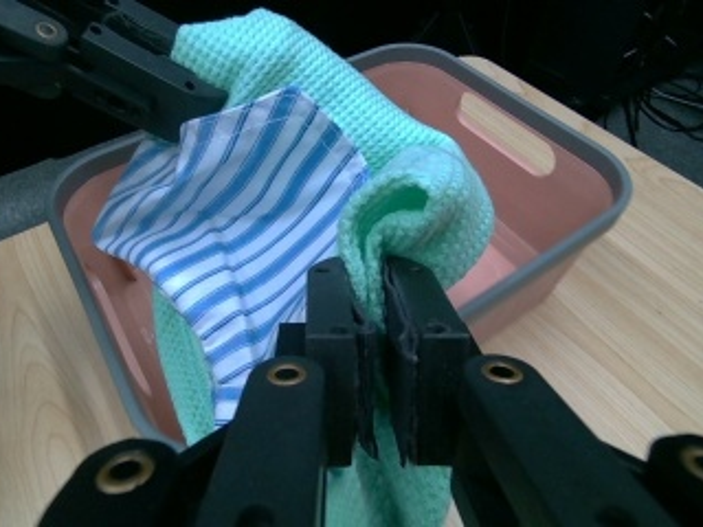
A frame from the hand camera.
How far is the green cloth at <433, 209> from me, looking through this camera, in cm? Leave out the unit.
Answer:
9.5
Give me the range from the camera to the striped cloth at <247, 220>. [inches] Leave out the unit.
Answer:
5.4
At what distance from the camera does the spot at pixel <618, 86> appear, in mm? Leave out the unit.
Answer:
1429
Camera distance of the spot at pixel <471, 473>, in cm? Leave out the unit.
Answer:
6.9
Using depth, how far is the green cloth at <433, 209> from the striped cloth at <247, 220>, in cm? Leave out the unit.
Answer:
6.4
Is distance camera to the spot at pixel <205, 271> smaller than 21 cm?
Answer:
yes
